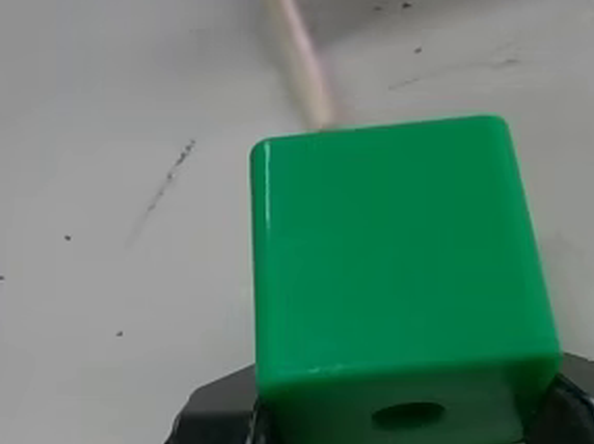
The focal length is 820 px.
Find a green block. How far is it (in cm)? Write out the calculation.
Pixel: (408, 337)
Opposite edges: (255, 305), (540, 275)
Size in the image = sqrt((540 - 255)**2 + (305 - 275)**2) = 287 px
True size ~ 2.8 cm
Distance from the camera = focal length * true size / size in the image = 820 * 2.8 / 287 = 8.0 cm
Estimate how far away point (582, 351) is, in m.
0.10
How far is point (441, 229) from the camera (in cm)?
8.3
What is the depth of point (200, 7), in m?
0.15
